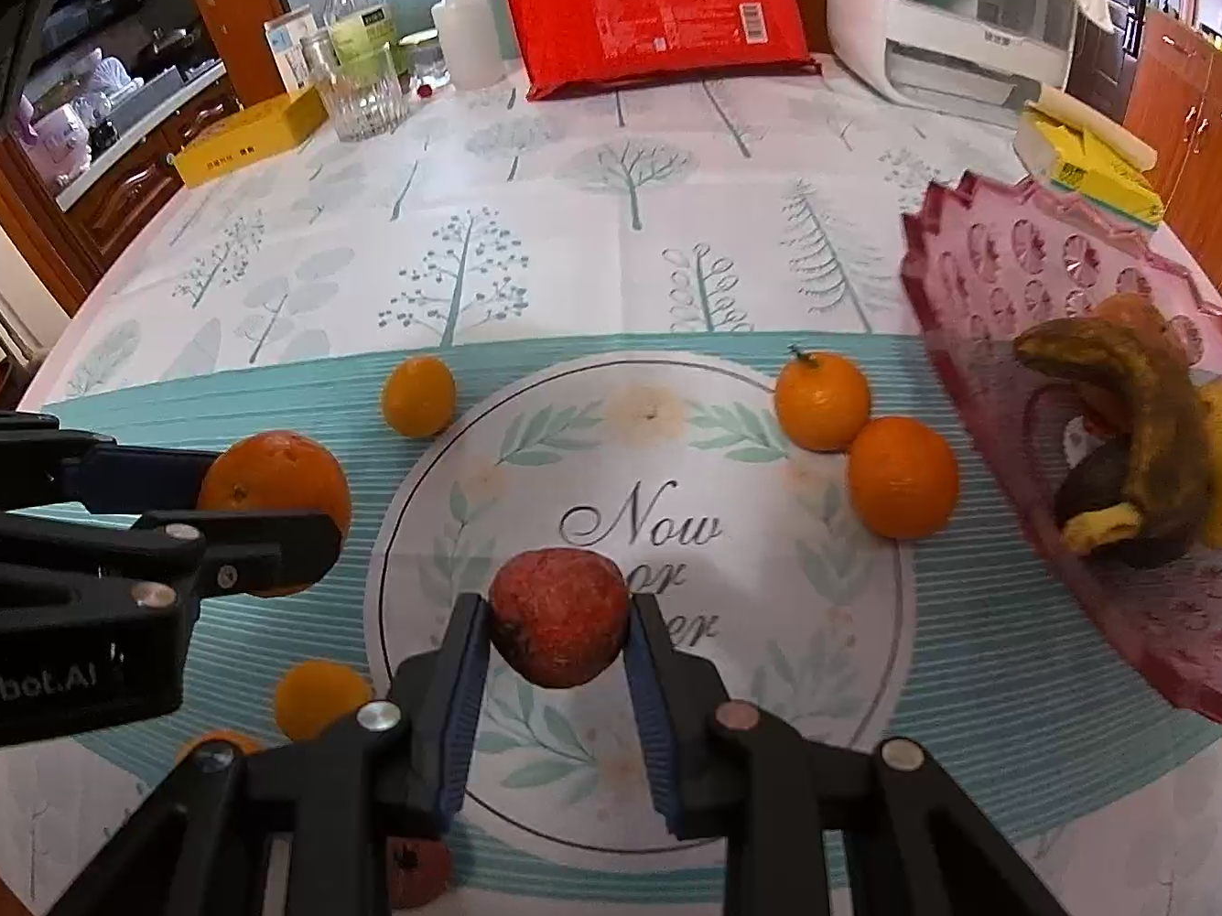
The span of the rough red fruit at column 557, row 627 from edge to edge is 2.9 centimetres.
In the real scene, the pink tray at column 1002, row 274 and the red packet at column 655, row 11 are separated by 37.5 centimetres, point to point.
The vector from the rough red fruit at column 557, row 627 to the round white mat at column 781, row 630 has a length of 10.5 centimetres.
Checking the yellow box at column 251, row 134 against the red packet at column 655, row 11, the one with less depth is the red packet.
